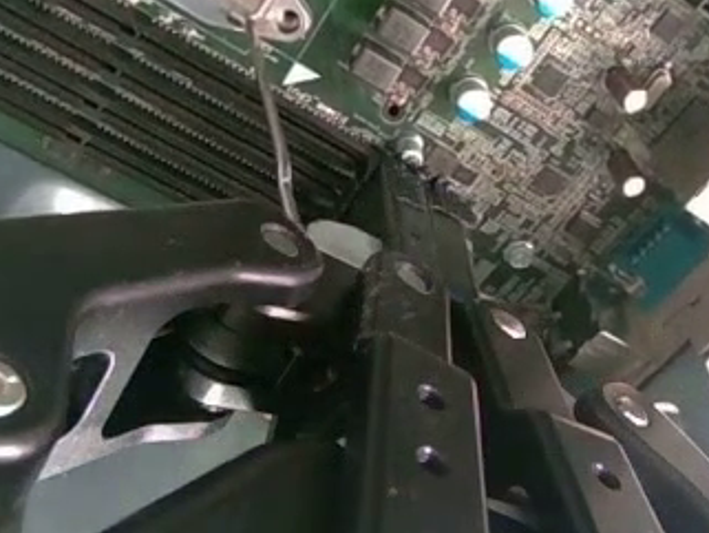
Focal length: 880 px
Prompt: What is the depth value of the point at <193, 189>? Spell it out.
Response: twenty-two centimetres

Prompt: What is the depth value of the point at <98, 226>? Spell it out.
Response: nine centimetres

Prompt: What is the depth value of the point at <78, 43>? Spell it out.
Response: twenty centimetres

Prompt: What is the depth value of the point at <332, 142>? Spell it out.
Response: twenty-one centimetres

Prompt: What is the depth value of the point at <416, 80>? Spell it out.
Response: twenty centimetres

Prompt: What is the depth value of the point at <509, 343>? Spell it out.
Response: twelve centimetres

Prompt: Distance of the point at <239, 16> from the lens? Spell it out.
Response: nineteen centimetres

